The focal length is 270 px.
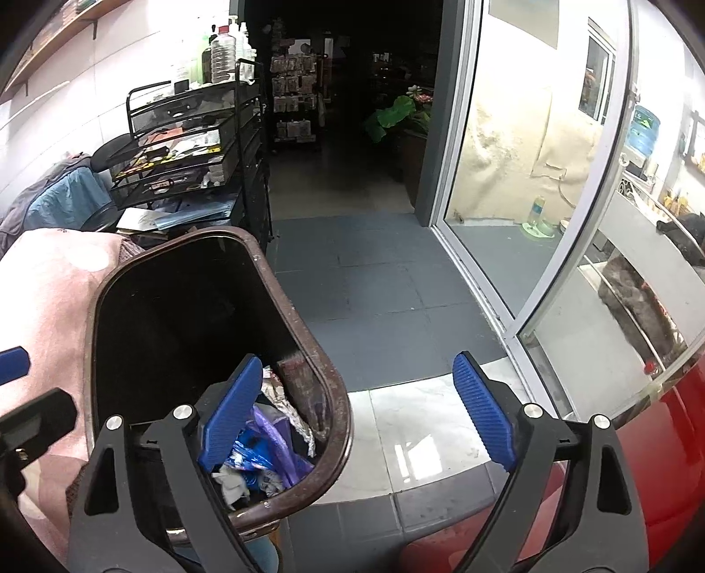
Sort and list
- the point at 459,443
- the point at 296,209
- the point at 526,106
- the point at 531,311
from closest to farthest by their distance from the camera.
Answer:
the point at 459,443 → the point at 531,311 → the point at 526,106 → the point at 296,209

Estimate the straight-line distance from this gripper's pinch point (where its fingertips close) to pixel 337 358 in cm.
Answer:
80.4

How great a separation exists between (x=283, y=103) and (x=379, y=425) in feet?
10.084

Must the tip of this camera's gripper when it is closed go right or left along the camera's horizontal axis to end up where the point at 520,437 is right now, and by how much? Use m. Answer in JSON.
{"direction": "right", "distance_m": 0.047}

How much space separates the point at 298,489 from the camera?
11.4 centimetres

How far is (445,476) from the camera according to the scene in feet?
2.001

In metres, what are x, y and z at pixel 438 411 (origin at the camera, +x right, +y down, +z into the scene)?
(0.254, 0.402, 0.765)

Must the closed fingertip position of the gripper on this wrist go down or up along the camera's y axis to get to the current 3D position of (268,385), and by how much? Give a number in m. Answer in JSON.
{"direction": "down", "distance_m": 0.118}

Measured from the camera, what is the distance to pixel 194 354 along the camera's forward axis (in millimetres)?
363

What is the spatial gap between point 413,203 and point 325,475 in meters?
1.893

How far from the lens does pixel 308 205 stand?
1727mm

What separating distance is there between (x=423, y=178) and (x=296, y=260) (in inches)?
32.63

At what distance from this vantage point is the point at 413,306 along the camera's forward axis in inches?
43.03

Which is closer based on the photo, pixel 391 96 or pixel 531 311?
pixel 531 311

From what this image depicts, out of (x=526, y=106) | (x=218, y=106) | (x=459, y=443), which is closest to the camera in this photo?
(x=218, y=106)

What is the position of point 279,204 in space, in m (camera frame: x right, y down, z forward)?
(-0.529, -0.539, 1.728)

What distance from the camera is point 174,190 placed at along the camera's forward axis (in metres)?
0.489

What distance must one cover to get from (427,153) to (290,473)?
146.8 cm

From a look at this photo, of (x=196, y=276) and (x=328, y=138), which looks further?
(x=328, y=138)

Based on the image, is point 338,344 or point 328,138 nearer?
point 338,344

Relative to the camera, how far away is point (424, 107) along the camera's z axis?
1708mm

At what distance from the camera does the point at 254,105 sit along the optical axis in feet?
2.256

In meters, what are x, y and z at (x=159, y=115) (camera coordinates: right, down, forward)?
(-0.534, -0.455, 0.472)

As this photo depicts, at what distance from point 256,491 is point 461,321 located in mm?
953

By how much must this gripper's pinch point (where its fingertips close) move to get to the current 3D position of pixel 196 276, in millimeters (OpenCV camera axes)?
(-204, -47, 168)

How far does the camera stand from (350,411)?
0.506 feet

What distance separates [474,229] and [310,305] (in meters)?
1.041
